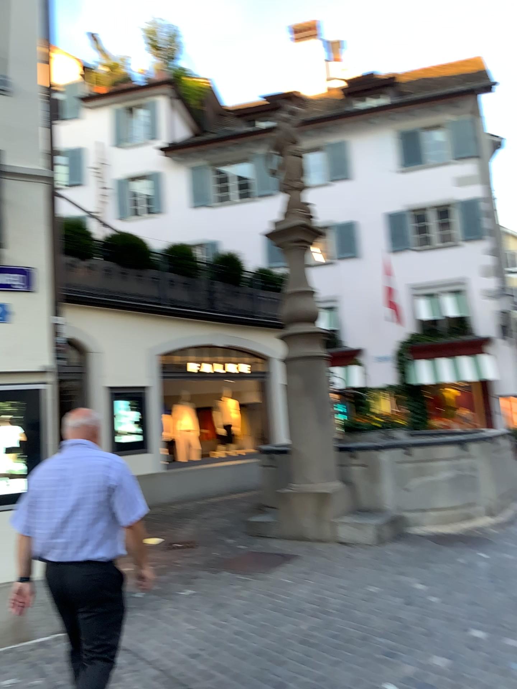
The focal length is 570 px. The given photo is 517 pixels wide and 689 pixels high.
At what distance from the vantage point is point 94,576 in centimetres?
269

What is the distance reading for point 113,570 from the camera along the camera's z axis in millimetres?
2793

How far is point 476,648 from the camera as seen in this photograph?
3.54 metres

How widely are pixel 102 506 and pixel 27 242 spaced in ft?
9.07

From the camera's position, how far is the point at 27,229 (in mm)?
4723

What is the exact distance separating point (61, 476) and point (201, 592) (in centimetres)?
249

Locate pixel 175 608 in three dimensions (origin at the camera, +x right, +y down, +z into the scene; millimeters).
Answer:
(-639, 2107, 4438)

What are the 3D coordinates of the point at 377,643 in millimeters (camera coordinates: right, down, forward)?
(768, 1966, 3668)

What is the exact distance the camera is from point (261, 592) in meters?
4.63

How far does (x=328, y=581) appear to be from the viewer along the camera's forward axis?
4.80 meters

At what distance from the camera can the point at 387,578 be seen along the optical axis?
477 centimetres

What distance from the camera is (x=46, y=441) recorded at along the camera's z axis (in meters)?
4.69

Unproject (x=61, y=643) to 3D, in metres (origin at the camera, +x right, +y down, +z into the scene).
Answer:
(-1.38, 2.16, 4.02)

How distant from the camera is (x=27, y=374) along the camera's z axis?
15.0 feet
